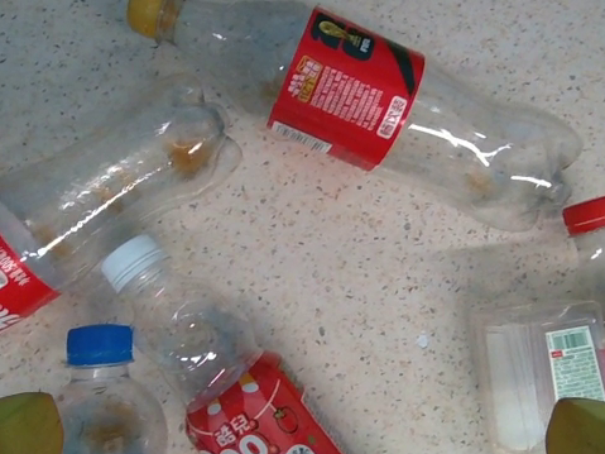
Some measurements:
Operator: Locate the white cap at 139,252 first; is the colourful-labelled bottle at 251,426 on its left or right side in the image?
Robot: Right.
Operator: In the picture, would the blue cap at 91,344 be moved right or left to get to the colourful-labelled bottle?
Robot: Right.
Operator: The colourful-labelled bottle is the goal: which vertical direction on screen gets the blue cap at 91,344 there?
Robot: Down.
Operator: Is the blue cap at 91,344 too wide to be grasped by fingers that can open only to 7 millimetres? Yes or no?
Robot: Yes.
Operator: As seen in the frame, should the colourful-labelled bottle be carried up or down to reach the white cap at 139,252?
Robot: Up.
